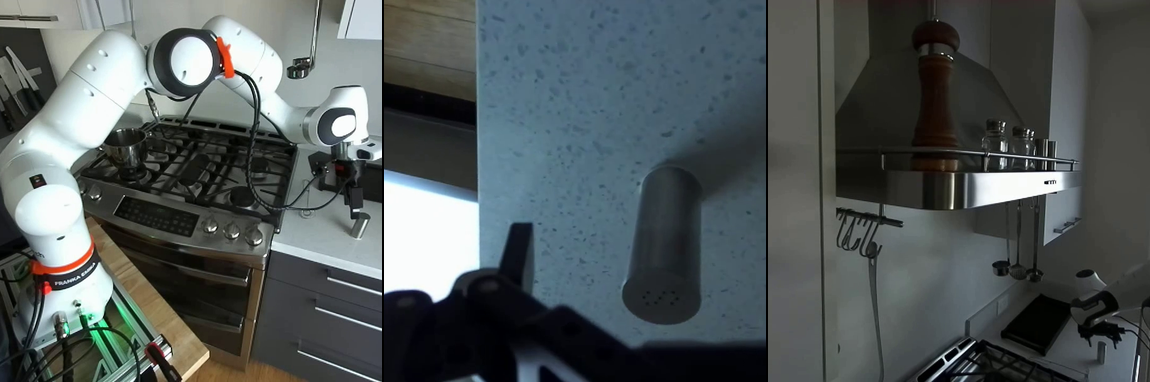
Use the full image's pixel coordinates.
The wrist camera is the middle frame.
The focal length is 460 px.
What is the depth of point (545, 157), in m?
0.262
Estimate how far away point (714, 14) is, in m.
0.200
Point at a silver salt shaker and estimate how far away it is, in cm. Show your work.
Location: (668, 234)
Opposite edges: (632, 244), (700, 245)
Apparent size = √((700 − 632)² + (245 − 244)²) = 68 px
Real size ≈ 3.0 cm
Distance from the camera = focal length × real size ÷ apparent size = 460 × 3.0 ÷ 68 = 20.3 cm
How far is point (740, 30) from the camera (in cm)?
20.1
